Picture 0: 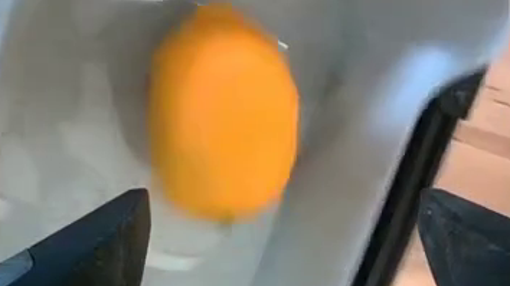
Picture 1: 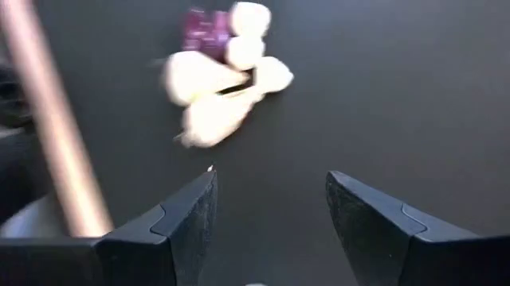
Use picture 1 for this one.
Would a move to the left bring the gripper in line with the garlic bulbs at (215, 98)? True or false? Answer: True.
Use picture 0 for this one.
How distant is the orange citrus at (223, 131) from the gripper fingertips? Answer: 69 millimeters.
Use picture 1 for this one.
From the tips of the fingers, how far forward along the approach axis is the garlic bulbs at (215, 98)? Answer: 133 millimeters.
